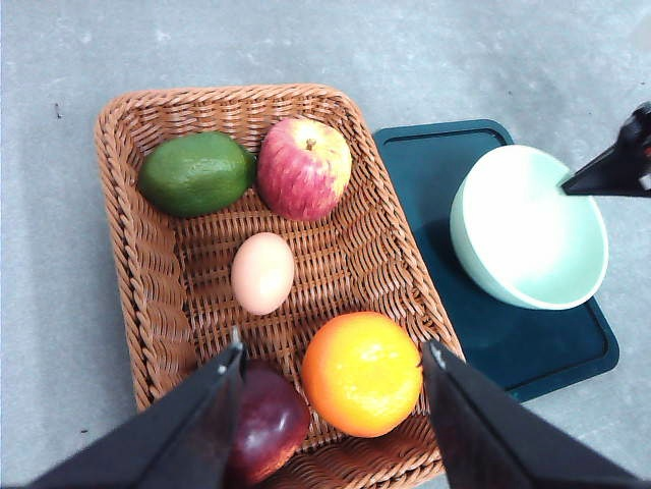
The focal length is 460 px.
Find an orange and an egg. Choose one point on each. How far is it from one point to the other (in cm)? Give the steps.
Orange: pixel (362, 376), depth: about 28.0 cm
Egg: pixel (262, 262), depth: about 31.8 cm
Difference in the image plane: about 9.5 cm
Depth difference = 31.8 - 28.0 = 3.8 cm
Total distance = sqrt(difference in the image plane^2 + depth difference^2) = sqrt(9.5^2 + 3.8^2) = 10.2 cm
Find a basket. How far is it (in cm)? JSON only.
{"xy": [358, 257], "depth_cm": 37.2}
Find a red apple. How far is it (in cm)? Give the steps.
Pixel: (303, 162)
Edge pixels: (290, 218), (316, 121)
Span in pixels = sqrt((316 - 290)^2 + (218 - 121)^2) = 100 px
Real span: about 7.6 cm
Distance from the camera = focal length * real span / span in pixels = 460 * 7.6 / 100 = 35.0 cm
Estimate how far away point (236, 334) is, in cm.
32.7
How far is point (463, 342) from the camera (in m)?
0.383
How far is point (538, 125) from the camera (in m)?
0.529
